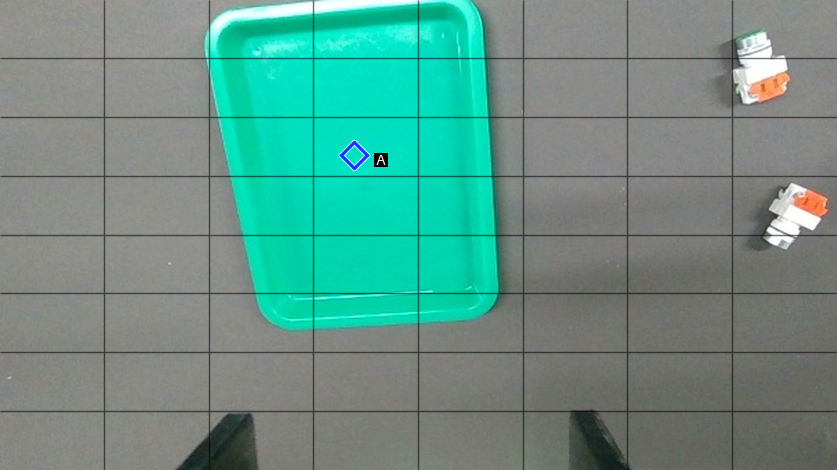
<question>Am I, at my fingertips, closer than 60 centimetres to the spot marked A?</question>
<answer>yep</answer>
